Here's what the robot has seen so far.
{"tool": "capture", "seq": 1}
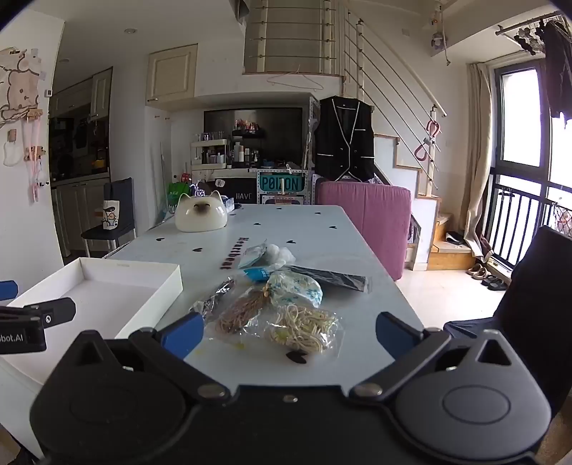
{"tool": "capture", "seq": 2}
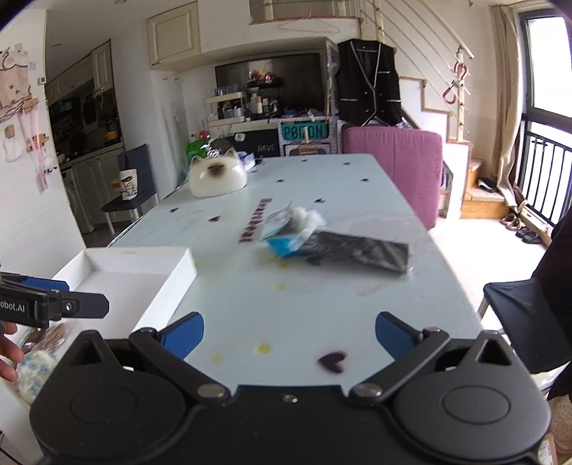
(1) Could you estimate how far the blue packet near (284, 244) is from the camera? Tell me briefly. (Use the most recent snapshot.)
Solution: Looks like 0.43 m.
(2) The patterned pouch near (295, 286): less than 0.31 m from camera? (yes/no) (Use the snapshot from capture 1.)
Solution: no
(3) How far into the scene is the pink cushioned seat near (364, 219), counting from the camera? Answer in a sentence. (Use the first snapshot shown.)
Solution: It's roughly 1.93 m from the lens.
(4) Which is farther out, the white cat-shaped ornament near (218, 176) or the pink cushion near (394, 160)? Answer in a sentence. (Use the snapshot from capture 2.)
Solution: The pink cushion, it's more distant.
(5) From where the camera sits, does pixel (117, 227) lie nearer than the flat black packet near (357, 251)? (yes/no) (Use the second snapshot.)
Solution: no
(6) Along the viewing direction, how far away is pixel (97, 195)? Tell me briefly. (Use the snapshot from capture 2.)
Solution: Depth: 2.23 m.
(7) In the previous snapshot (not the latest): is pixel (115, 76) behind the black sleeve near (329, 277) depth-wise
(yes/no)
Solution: yes
